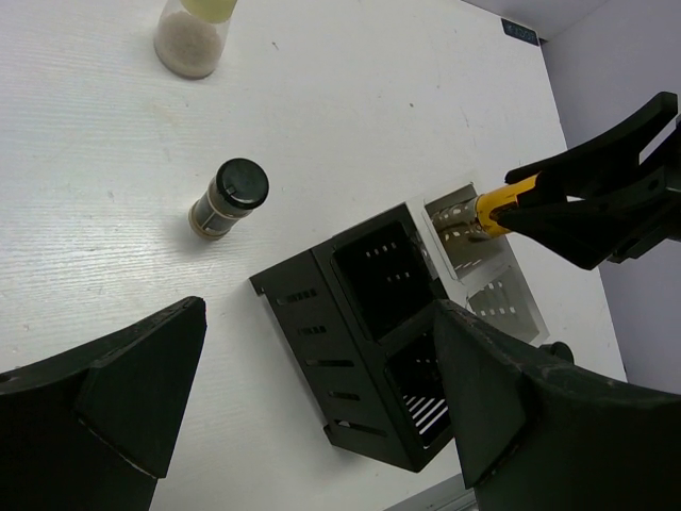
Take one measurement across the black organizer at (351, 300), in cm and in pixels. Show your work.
Physical span ≈ 18.4 cm
Edges: (327, 241), (432, 457)
Span in the image = √((432 - 327)² + (457 - 241)²) = 240 px
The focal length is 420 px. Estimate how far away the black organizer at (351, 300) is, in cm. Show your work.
Distance from the camera = focal length · physical span / span in the image = 420 · 18.4 / 240 = 32.2 cm
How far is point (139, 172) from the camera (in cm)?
37.8
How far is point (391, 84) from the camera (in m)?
0.57
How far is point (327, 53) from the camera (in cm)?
52.1
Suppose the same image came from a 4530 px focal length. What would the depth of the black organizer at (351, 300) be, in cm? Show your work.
Distance from the camera = focal length · physical span / span in the image = 4530 · 18.4 / 240 = 347.3 cm
